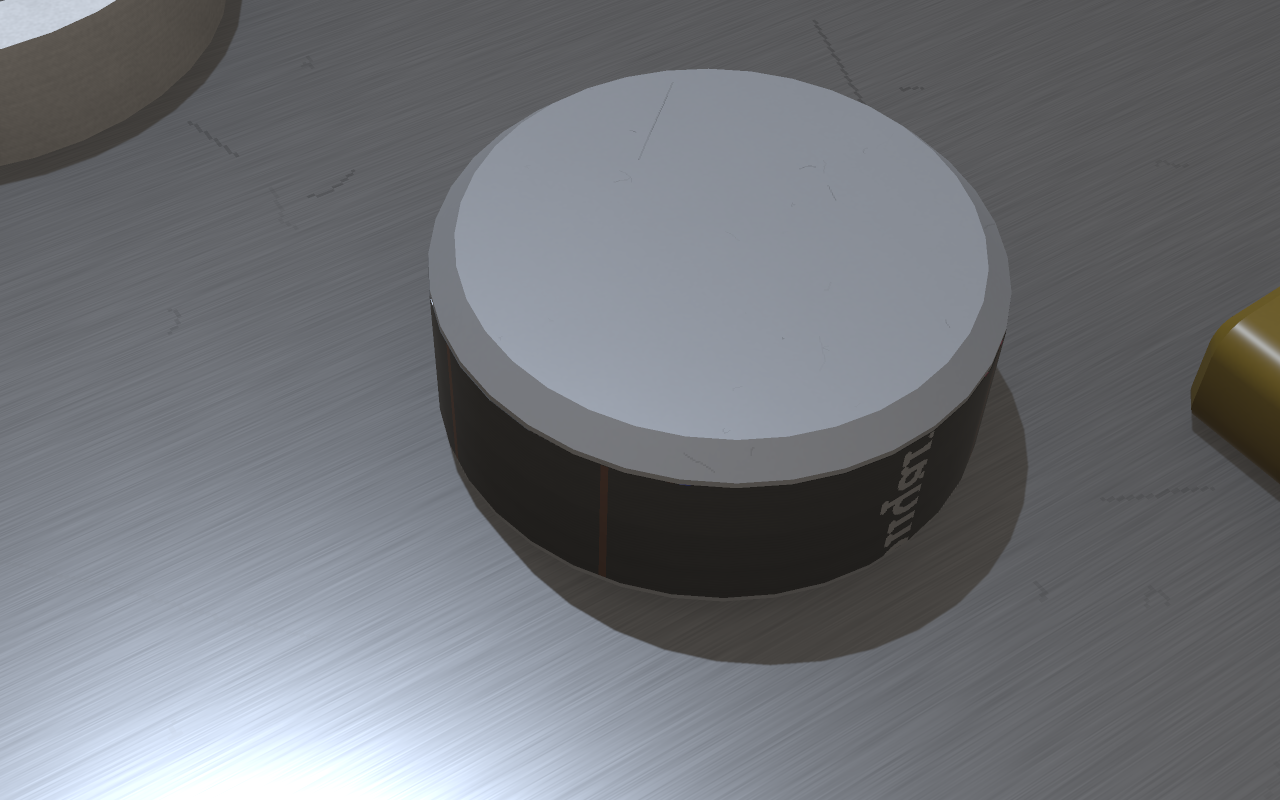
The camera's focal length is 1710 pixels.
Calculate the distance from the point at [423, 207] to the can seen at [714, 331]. My estimate is 85 millimeters.
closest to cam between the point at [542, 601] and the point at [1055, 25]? That would be the point at [542, 601].
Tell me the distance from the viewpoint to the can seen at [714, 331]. It's about 234 millimeters away.
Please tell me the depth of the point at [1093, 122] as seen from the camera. That's 321 millimeters.
